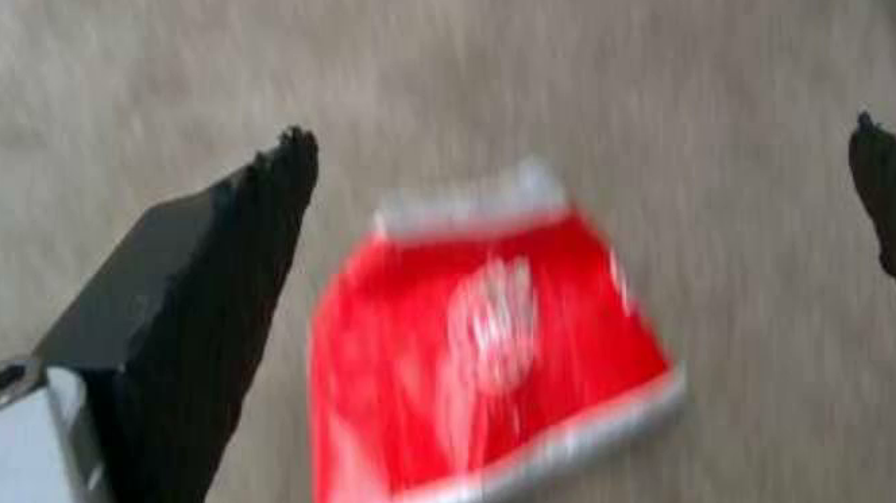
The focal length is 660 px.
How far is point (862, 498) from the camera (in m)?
0.293
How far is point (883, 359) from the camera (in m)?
0.331
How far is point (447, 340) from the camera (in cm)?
27.9
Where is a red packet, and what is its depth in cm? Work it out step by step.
Pixel: (486, 352)
Opposite edges: (310, 414), (618, 269)
Size in pixels = sqrt((618 - 310)**2 + (414 - 269)**2) = 340 px
True size ~ 14.5 cm
Depth = focal length * true size / size in pixels = 660 * 14.5 / 340 = 28.1 cm
